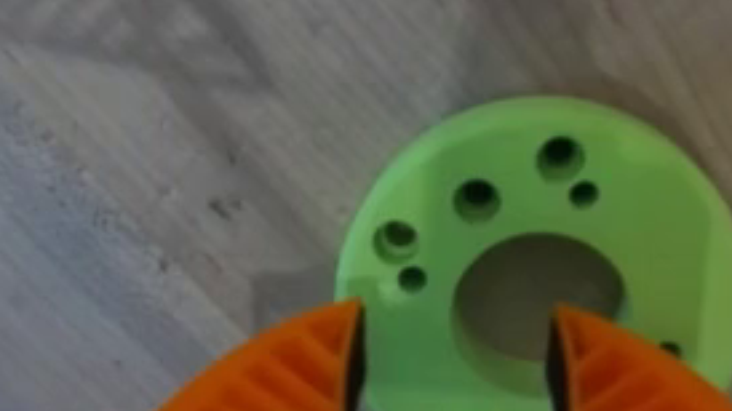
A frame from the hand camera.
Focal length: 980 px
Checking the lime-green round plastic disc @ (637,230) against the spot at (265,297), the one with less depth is the lime-green round plastic disc @ (637,230).
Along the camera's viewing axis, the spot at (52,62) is 22.4 centimetres out.
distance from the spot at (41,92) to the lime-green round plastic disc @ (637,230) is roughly 13.4 centimetres
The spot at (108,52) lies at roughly 22.2 centimetres from the camera.
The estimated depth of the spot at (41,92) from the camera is 22.6 centimetres.
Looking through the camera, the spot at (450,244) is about 20.0 centimetres away.
